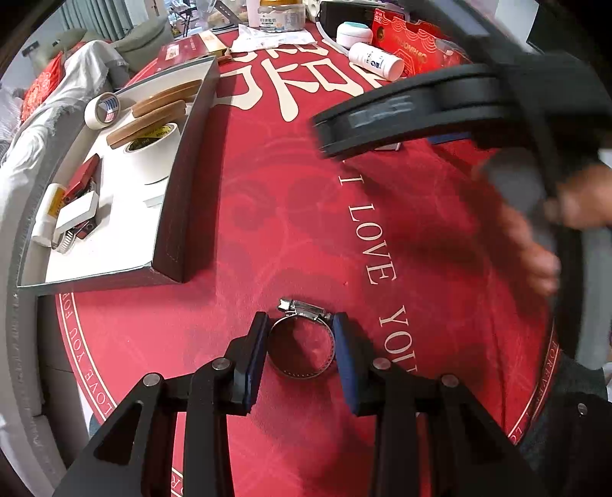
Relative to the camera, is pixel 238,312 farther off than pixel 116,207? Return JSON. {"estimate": false}
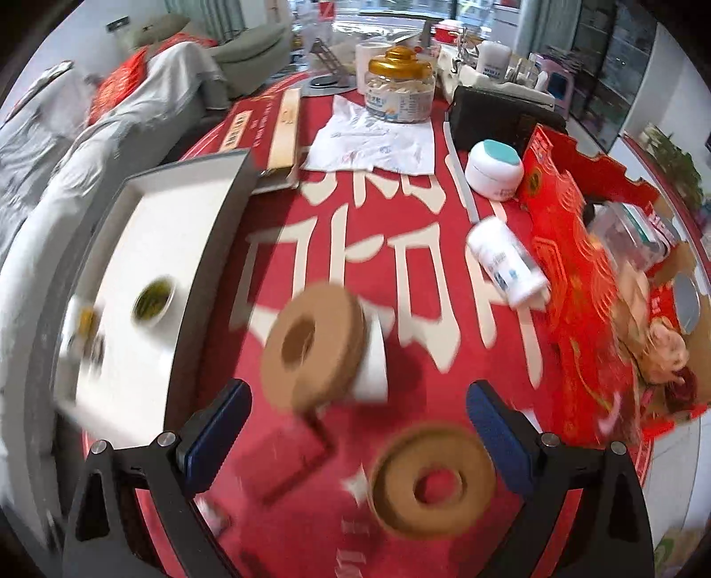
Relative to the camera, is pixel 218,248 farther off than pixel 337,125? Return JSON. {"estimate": false}
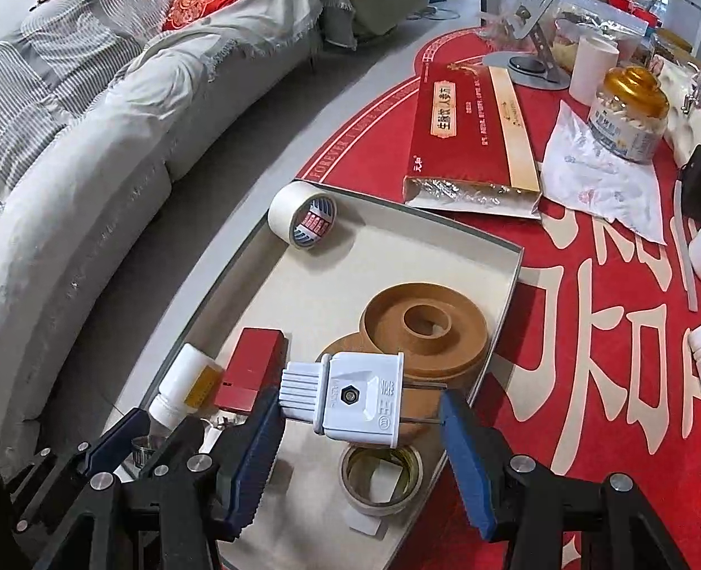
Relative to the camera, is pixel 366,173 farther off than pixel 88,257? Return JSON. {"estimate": false}
